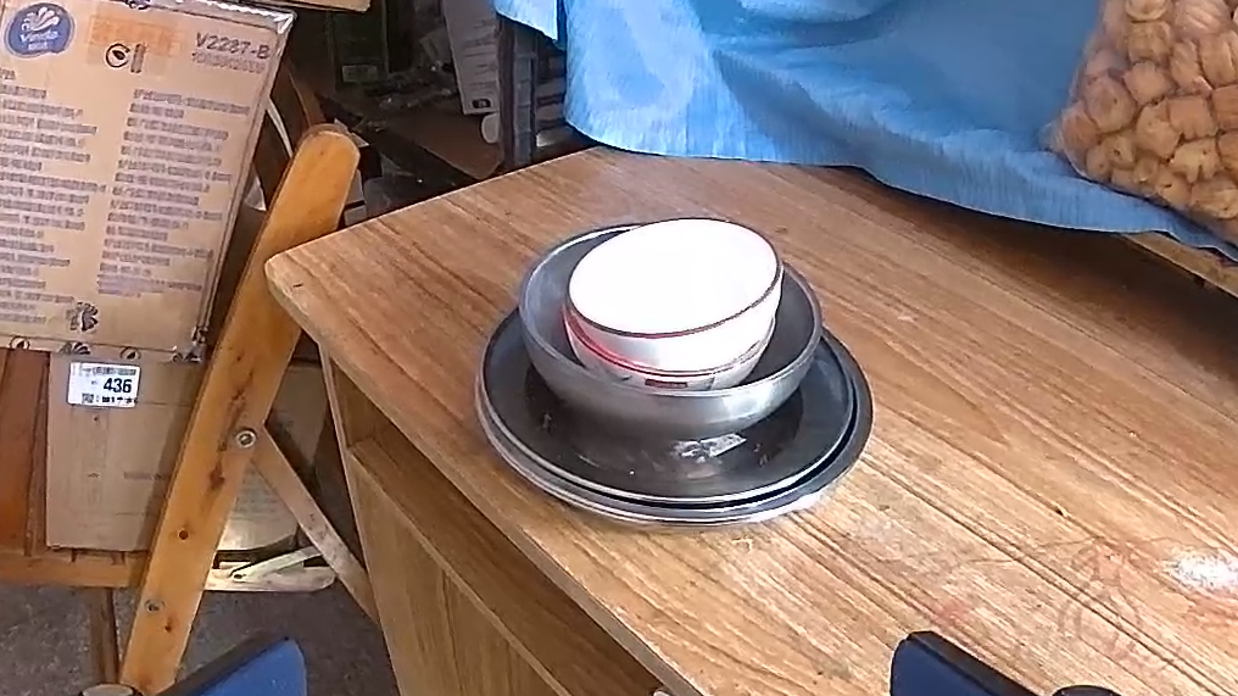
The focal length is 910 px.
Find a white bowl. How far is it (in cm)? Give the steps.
Position in the image: (685, 293)
Edge pixels: (568, 296), (779, 296)
Apparent size = 779 - 568 = 211 px
True size ≈ 8.5 cm
Depth = focal length * true size / apparent size = 910 * 8.5 / 211 = 36.7 cm
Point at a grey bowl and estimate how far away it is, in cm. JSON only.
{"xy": [672, 413], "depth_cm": 34.0}
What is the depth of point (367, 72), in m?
0.855
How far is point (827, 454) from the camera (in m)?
0.347
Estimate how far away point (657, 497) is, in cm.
32.9
